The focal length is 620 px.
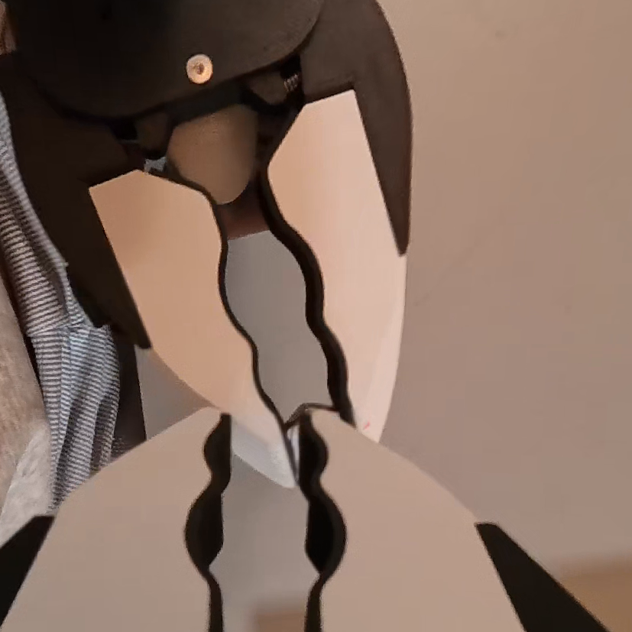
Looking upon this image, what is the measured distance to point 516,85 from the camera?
0.307 m

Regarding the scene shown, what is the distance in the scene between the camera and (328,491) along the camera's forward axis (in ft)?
0.323

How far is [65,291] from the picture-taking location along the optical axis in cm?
35.8

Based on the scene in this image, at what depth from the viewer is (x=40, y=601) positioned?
0.233ft

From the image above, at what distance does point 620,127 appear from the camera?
0.313 meters

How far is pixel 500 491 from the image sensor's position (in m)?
0.309

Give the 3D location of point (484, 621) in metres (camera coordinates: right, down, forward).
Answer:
(0.022, 0.040, 0.074)

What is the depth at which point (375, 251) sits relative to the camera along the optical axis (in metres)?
0.166

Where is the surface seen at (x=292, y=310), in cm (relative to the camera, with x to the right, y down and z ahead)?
(-1.3, 0.1, 29.5)

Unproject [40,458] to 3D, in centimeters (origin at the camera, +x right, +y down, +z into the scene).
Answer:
(-13.3, 6.9, 27.8)

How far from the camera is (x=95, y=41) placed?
15.0 cm

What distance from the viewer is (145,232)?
15.6 centimetres
